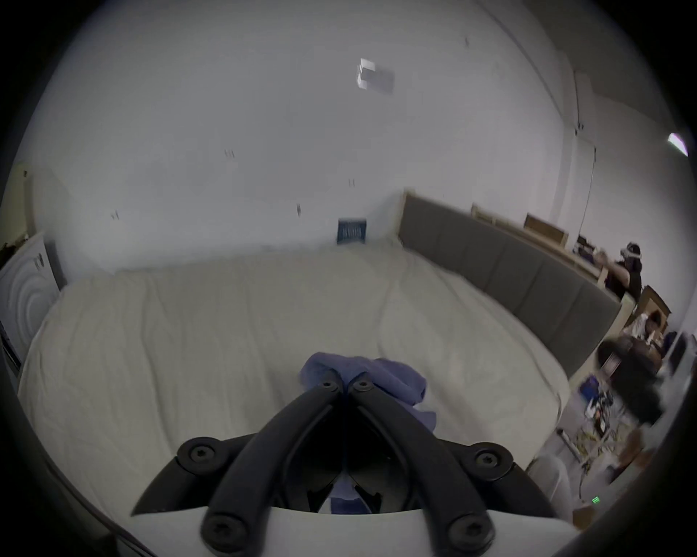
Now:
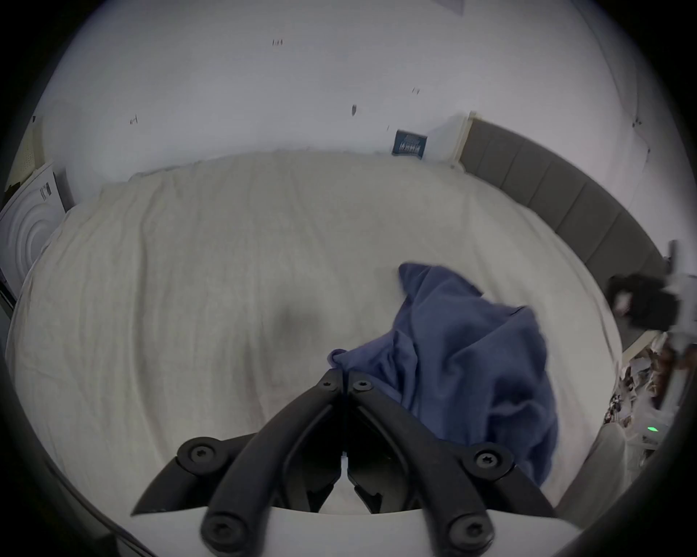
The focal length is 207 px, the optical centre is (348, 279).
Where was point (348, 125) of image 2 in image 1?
[295, 223]
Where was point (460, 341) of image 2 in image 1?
hidden
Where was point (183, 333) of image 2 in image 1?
[193, 422]
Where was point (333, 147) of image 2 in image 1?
[285, 244]
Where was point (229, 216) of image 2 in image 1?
[206, 340]
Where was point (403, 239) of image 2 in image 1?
[320, 351]
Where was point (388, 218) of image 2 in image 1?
[312, 334]
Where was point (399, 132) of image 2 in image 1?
[340, 221]
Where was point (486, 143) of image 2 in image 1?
[418, 217]
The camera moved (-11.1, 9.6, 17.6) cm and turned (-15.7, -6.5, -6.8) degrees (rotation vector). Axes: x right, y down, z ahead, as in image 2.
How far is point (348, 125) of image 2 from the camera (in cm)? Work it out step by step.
In image 1: (295, 223)
Lens distortion: too large to triangulate
Depth by eye ~ 73.5 cm
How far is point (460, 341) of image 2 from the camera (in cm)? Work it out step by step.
In image 1: hidden, so can't triangulate
Depth by eye ~ 16.0 cm
